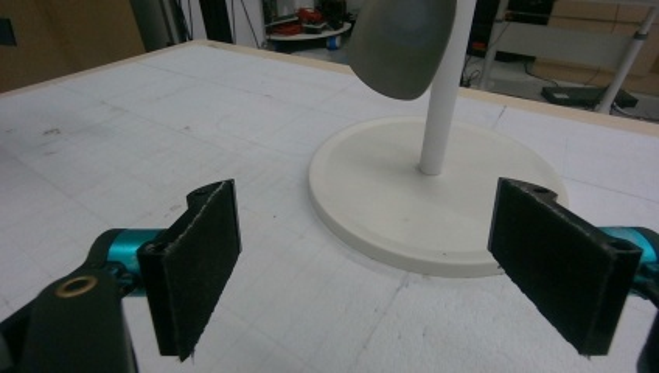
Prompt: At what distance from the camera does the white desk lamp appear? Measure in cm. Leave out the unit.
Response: 26.1

